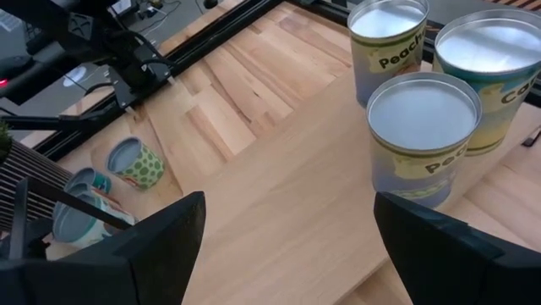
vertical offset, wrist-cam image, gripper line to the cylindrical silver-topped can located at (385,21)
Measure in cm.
Up by 8.1 centimeters
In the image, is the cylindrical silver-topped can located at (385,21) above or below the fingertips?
Above
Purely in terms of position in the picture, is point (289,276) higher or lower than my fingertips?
Lower
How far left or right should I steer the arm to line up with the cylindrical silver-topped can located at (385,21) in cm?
Right by 9.5 centimeters
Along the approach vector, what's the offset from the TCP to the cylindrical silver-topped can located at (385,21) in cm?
Roughly 17.5 centimeters
